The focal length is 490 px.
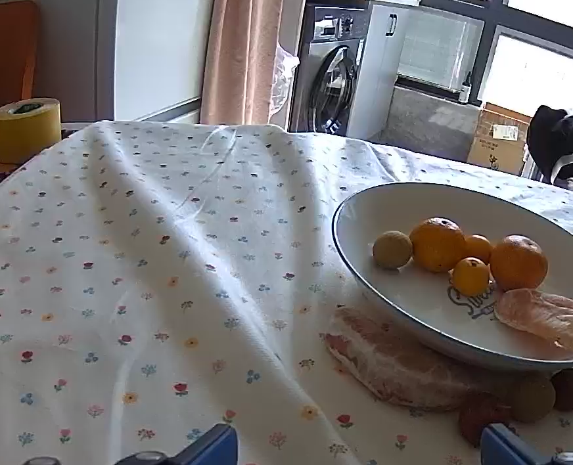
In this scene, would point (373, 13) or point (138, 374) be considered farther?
point (373, 13)

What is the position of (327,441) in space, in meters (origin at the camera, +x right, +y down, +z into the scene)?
(0.016, 0.089, 0.195)

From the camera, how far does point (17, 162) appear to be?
0.459 meters

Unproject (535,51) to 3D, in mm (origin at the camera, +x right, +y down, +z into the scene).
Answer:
(1389, -1122, 2459)

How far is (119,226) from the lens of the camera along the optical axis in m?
0.350

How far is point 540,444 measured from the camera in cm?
20.8

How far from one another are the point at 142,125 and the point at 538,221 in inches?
17.57

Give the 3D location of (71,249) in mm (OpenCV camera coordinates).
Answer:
(-152, 7, 322)

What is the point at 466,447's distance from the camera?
20.5cm

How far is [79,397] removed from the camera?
0.214 m

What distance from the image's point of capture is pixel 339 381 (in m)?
0.239

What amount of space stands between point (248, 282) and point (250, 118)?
1.140 metres

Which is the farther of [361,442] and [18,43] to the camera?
[18,43]

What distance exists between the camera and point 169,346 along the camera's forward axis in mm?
252

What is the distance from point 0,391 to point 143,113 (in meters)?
0.954

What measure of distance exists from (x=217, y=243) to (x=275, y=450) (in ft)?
0.577

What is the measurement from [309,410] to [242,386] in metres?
0.037

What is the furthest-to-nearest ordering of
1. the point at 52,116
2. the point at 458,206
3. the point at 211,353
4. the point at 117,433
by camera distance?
1. the point at 52,116
2. the point at 458,206
3. the point at 211,353
4. the point at 117,433

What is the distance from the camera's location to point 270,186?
1.430 ft

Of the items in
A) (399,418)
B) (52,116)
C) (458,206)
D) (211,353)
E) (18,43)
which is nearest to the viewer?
(399,418)

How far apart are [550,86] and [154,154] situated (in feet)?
8.952

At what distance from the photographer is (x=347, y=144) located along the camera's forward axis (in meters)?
0.563
